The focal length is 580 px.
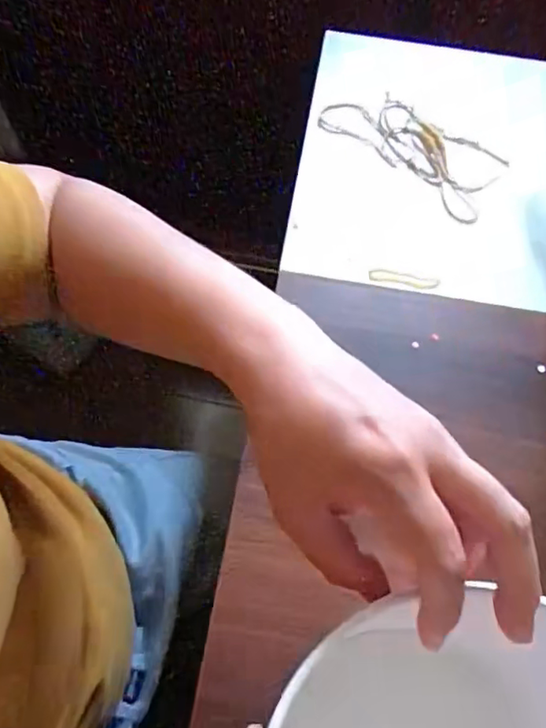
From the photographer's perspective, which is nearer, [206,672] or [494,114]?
[206,672]

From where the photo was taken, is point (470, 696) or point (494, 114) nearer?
point (470, 696)

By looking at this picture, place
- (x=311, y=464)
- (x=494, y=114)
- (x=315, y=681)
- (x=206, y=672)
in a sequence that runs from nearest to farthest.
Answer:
(x=311, y=464) < (x=315, y=681) < (x=206, y=672) < (x=494, y=114)

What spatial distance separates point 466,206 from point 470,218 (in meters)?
0.012

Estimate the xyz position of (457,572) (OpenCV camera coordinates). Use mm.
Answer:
(64, 72, 199)

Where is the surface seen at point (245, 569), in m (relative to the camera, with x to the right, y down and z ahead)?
(-0.017, 0.125, 0.349)

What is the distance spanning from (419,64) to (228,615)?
0.551 metres

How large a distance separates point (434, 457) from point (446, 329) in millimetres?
229

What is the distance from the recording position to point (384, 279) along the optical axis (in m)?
0.440

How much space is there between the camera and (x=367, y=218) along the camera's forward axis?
1.496 ft

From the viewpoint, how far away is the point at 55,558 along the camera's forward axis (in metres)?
0.409

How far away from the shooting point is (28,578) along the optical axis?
1.229 feet

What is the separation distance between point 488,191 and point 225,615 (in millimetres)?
380

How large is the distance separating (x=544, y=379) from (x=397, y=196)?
181 millimetres

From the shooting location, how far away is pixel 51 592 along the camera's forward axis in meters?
0.400

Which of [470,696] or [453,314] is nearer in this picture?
[470,696]

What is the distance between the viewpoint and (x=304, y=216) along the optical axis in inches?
17.72

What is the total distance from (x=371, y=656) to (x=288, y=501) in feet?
0.253

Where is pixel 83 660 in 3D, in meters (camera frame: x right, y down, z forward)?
(-0.137, 0.214, 0.414)

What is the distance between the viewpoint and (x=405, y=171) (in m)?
0.481

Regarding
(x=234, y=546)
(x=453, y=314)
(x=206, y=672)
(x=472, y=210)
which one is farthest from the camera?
(x=472, y=210)

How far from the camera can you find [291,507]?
0.239m

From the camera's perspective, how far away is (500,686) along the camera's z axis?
0.751 feet
